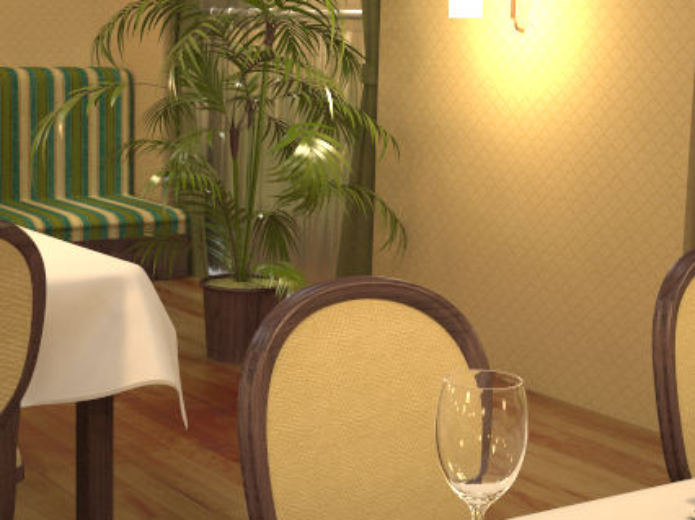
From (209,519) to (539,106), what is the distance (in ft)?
6.78

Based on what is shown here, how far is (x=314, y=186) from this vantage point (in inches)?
208

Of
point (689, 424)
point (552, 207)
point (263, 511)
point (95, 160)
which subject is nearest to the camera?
point (263, 511)

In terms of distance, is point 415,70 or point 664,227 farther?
point 415,70

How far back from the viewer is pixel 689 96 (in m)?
4.55

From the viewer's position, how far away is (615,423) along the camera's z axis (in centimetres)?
486

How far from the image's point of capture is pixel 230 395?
199 inches

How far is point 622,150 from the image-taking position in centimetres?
480

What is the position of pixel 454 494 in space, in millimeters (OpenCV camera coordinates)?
(153, 337, 2087)

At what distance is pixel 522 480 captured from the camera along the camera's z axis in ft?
13.9

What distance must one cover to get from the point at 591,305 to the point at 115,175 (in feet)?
11.3

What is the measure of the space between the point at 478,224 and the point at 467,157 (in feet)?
0.84

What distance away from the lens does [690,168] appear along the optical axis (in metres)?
4.59

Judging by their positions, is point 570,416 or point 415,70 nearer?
point 570,416

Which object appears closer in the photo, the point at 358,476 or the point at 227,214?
the point at 358,476

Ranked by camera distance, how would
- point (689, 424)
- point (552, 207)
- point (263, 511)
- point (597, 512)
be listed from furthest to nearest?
point (552, 207) > point (689, 424) > point (263, 511) > point (597, 512)

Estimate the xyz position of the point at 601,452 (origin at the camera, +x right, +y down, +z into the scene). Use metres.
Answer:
(0.78, 0.60, 4.52)

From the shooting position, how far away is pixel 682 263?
2.40 meters

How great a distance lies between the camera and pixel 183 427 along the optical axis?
463cm

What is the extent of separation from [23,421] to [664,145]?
2240 millimetres

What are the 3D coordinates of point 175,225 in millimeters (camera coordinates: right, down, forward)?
(-858, -171, 7177)

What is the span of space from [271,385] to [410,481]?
26 cm

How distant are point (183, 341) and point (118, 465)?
1.65 m
